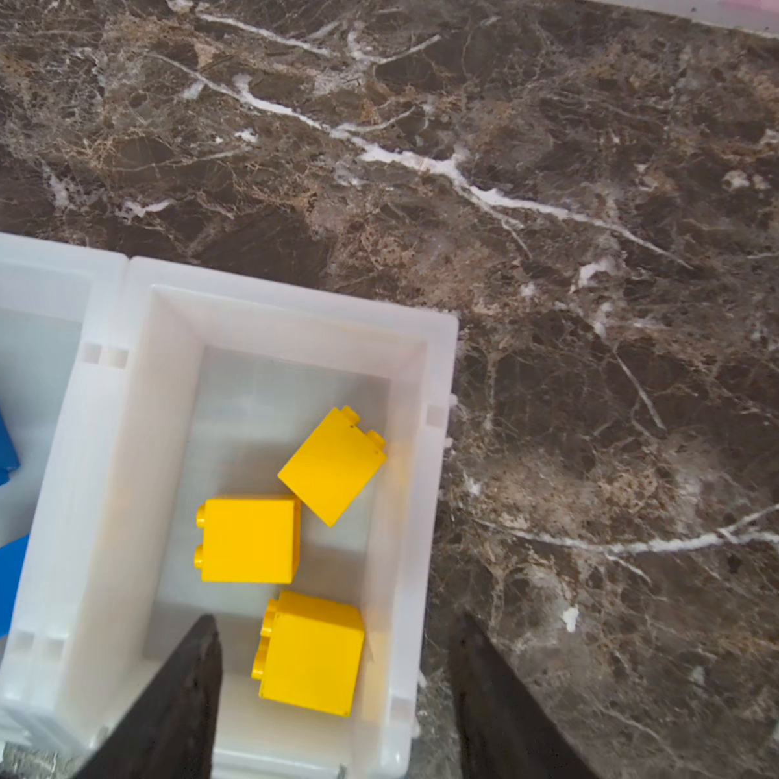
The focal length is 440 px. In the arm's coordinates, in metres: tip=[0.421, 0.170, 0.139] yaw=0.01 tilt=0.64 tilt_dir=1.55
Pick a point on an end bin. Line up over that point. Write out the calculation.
End bin: pixel (437, 404)
Where the gripper would land: (323, 545)
Error right in the image ≈ 0.039 m
Error up in the image ≈ 0.055 m
Image right, in the arm's axes = (cos(yaw), sin(yaw)) = (cos(0.01), sin(0.01)) = (1.000, 0.010)
Image up, in the arm's axes = (-sin(yaw), cos(yaw)) = (-0.010, 1.000)
Move = error right × image right + error up × image up = 0.039 × (1.000, 0.010) + 0.055 × (-0.010, 1.000) = (0.038, 0.055) m
Goal = tip + move = (0.421, 0.170) + (0.038, 0.055) = (0.459, 0.225) m
Distance to move = √(0.038² + 0.055²) = 0.067 m
Lined up before moving (within 0.02 m)? 0.067 ≥ 0.02, so no
